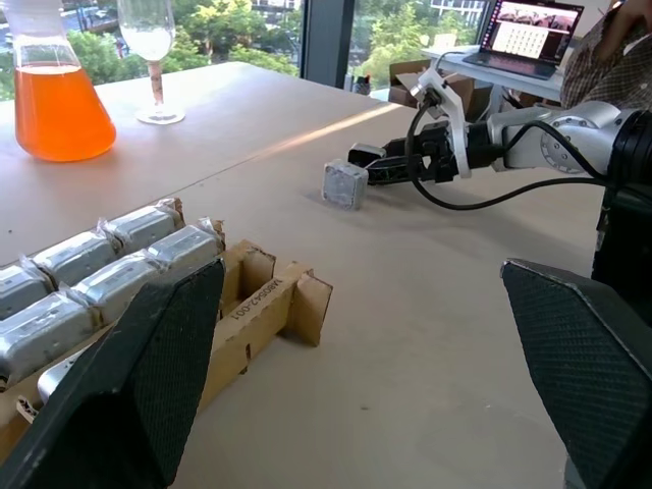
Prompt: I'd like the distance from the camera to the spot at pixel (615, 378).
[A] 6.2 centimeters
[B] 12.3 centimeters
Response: A

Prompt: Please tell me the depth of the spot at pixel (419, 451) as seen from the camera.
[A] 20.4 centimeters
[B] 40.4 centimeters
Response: A

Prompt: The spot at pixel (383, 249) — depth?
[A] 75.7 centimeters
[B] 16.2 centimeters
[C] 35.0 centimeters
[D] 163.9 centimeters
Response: C

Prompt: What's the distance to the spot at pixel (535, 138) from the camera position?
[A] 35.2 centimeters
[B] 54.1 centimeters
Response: A

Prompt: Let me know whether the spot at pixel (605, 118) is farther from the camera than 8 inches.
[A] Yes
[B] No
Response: A

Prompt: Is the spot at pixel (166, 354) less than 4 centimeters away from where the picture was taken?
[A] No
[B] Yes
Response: A

